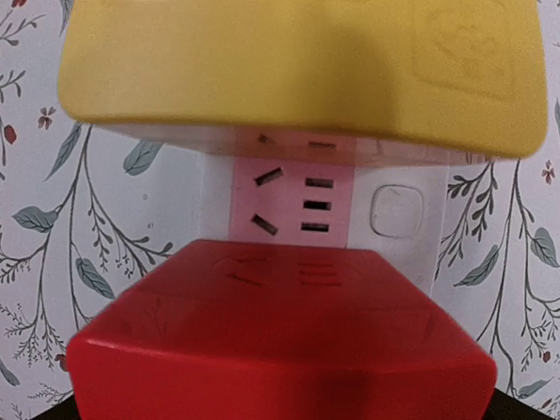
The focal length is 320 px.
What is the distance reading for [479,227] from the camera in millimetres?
122

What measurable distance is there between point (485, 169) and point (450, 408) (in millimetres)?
115

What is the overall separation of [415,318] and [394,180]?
0.052 meters

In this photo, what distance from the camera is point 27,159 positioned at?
0.376 feet

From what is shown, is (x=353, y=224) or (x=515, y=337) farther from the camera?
(x=515, y=337)

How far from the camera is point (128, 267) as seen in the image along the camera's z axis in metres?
0.121

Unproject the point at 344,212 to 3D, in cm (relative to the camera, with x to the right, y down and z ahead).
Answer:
(1.9, 0.1, 9.5)

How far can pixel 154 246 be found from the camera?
0.120m

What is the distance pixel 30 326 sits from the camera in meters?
0.124

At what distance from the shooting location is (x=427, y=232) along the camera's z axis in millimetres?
96

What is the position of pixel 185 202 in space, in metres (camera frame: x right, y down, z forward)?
(-0.036, -0.003, 0.119)

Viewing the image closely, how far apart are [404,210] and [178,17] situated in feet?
0.279

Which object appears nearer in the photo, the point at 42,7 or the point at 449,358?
the point at 449,358

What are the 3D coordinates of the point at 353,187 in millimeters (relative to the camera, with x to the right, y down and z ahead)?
(22, -7, 94)

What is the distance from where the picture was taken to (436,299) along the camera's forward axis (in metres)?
0.125

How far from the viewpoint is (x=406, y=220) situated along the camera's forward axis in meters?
0.095

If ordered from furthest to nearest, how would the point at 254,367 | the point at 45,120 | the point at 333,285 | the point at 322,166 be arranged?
the point at 45,120 → the point at 322,166 → the point at 333,285 → the point at 254,367

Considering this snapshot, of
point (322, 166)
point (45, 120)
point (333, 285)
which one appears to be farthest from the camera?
point (45, 120)

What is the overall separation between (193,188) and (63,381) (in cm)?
13.1

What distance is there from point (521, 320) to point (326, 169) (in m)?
0.139

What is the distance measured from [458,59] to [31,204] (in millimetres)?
161

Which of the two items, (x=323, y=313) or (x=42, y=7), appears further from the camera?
(x=42, y=7)

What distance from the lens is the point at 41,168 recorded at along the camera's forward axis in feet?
0.379
